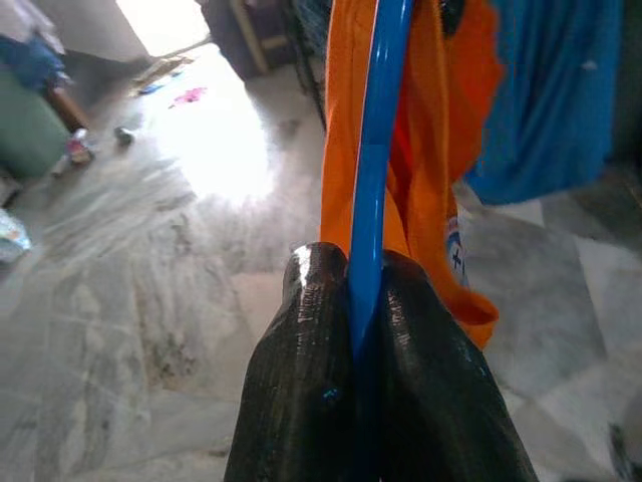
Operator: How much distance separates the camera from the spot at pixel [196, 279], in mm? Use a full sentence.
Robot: The spot at pixel [196, 279] is at a depth of 1221 millimetres.
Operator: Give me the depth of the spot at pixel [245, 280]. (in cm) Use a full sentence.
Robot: The z-distance from the camera to the spot at pixel [245, 280] is 116.8 centimetres.
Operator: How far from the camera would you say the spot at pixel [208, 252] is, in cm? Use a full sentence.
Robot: The z-distance from the camera to the spot at pixel [208, 252] is 129.3 centimetres.
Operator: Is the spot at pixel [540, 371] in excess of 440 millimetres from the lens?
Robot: Yes.
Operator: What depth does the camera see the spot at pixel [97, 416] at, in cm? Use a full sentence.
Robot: The spot at pixel [97, 416] has a depth from the camera of 98.8 centimetres.
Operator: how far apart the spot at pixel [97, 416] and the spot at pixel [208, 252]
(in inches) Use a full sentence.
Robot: The distance of the spot at pixel [97, 416] from the spot at pixel [208, 252] is about 20.7 inches.
